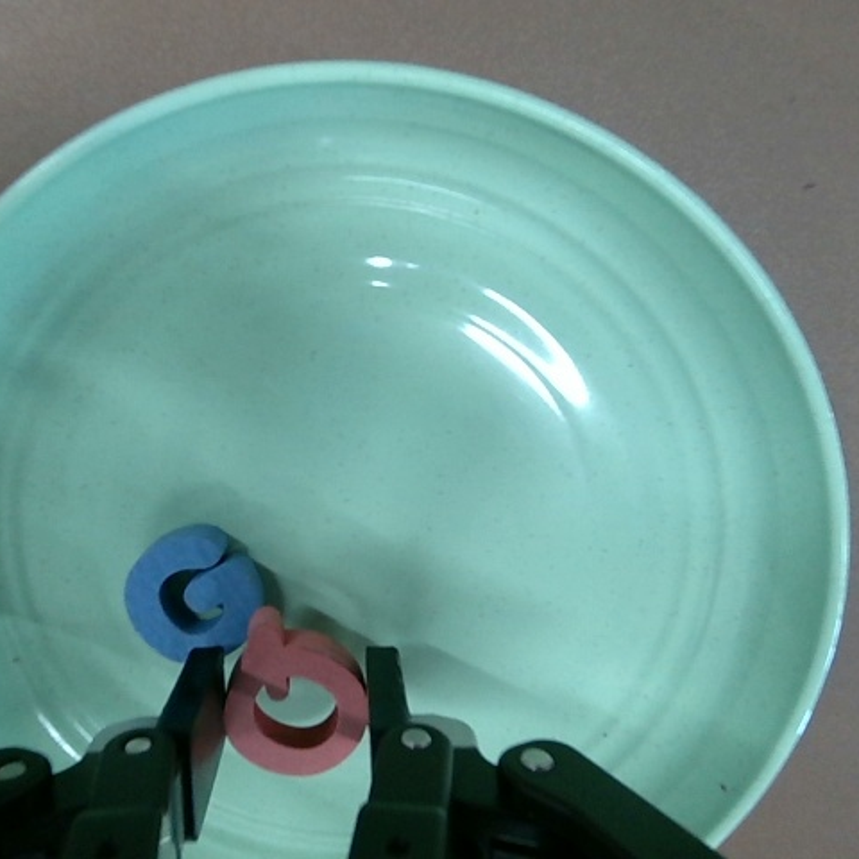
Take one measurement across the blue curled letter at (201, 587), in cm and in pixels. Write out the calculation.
Actual size ~ 3.0 cm
Endpoints: (150, 646), (236, 548)
Size in pixels = sqrt((236 - 150)**2 + (646 - 548)**2) = 130 px
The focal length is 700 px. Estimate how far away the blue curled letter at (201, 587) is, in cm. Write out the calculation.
Distance = focal length * actual size / size in pixels = 700 * 3.0 / 130 = 16.2 cm
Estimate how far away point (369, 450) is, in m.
0.15
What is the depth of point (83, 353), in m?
0.15
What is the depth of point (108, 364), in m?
0.15
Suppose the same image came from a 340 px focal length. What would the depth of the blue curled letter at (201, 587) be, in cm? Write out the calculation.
Distance = focal length * actual size / size in pixels = 340 * 3.0 / 130 = 7.8 cm
